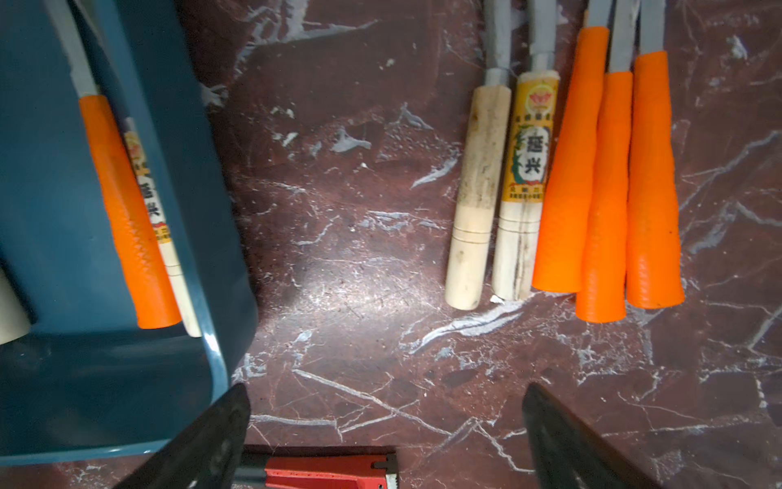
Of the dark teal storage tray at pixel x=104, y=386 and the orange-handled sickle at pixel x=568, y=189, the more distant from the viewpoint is the dark teal storage tray.
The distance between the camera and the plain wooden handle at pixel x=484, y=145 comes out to 15.8 centimetres.
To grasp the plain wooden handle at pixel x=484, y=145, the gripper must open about 2.2 centimetres.
